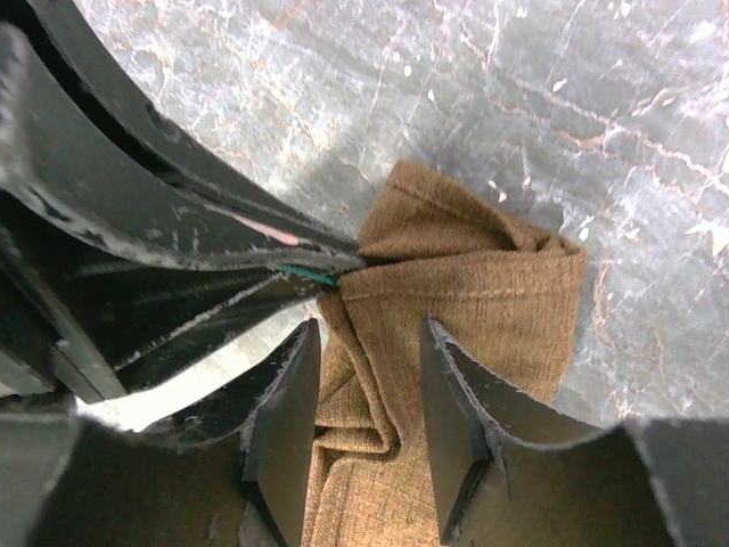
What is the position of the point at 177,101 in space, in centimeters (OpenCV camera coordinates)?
(-8.3, -7.6, 22.0)

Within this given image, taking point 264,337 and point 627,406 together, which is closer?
point 627,406

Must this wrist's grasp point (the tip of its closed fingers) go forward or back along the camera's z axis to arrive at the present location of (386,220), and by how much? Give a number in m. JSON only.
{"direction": "forward", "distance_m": 0.020}

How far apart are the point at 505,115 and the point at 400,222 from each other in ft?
0.188

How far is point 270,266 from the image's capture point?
132 mm

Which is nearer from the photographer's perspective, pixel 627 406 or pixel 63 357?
pixel 63 357

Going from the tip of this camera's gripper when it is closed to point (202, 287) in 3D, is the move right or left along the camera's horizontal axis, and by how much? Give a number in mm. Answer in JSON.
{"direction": "left", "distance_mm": 43}

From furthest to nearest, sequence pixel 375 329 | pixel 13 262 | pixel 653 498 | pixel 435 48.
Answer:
pixel 435 48
pixel 375 329
pixel 13 262
pixel 653 498

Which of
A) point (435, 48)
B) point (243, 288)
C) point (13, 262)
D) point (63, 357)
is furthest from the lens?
point (435, 48)

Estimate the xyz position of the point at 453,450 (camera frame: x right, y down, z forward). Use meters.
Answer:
(0.015, 0.030, 0.083)

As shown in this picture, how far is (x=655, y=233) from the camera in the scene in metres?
0.165

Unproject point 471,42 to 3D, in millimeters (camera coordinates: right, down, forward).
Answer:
(40, -86, 182)

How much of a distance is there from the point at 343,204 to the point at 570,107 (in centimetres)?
9.1

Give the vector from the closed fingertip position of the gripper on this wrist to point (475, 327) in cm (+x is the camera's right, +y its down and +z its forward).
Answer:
(3.4, 0.0, 0.8)

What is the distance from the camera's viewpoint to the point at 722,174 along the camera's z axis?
159 mm

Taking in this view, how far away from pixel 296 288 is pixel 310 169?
0.069 meters

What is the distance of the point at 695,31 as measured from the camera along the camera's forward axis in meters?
0.160

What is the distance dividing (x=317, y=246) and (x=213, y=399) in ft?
0.197

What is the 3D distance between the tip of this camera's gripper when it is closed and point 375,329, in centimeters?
1.3

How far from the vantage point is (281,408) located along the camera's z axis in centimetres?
8.5

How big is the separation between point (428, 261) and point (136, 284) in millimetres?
83

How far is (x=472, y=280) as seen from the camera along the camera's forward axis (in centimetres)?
15.2

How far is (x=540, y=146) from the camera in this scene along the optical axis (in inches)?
6.91

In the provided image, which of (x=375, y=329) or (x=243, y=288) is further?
(x=375, y=329)

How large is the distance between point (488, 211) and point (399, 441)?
0.276 ft

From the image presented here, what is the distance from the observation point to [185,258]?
92 millimetres

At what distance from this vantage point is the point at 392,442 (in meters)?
0.170
